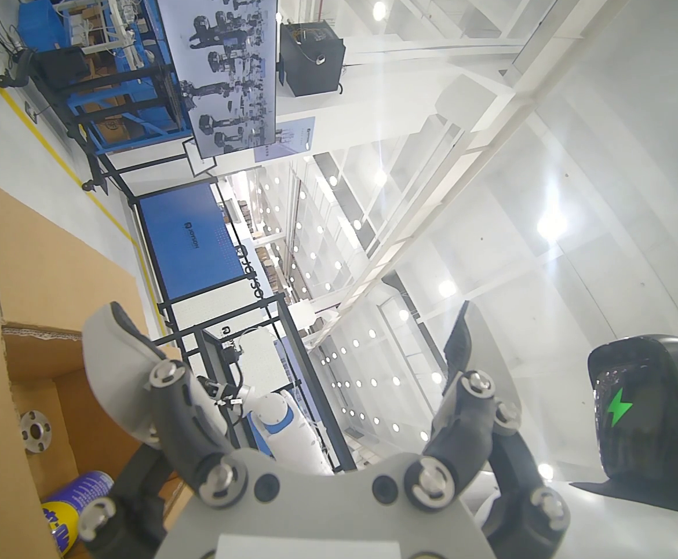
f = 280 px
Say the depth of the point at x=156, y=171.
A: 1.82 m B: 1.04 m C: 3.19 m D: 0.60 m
C

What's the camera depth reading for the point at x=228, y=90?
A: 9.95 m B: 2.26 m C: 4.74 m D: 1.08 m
B

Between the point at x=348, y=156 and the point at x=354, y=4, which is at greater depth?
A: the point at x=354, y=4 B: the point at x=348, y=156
B

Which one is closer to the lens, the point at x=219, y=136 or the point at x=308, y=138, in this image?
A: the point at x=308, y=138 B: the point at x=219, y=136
B

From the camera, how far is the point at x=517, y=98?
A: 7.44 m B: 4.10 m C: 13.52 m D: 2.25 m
B

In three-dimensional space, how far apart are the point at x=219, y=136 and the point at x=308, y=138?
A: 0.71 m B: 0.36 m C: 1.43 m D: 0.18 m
C

